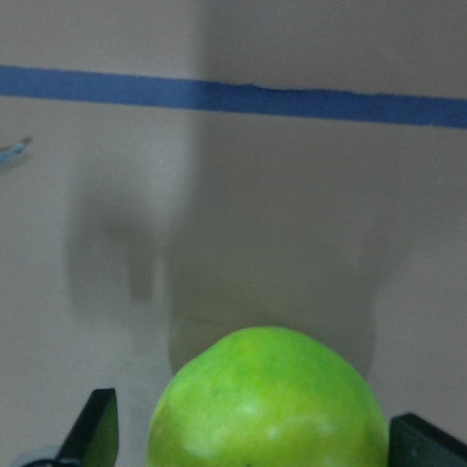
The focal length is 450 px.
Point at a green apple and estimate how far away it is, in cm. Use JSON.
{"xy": [269, 398], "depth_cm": 14.3}
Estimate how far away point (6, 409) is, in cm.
18.7
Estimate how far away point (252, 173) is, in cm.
16.3
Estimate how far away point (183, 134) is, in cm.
15.8
